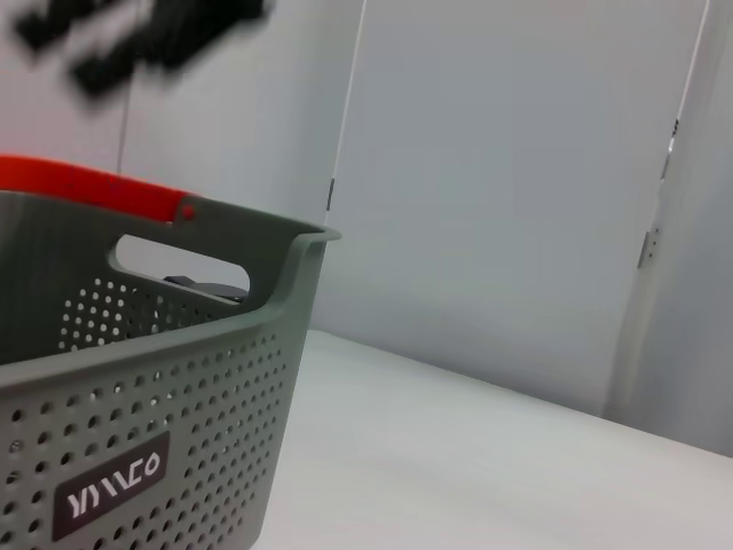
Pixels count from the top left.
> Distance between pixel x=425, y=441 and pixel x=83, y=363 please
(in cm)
44.2 cm
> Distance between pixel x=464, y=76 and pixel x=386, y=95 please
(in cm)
10.0 cm
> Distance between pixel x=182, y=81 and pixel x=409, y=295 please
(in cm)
40.4 cm
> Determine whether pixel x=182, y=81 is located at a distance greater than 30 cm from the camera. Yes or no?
Yes
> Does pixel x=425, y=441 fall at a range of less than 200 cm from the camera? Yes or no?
Yes
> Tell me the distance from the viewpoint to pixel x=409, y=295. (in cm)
89.9 cm
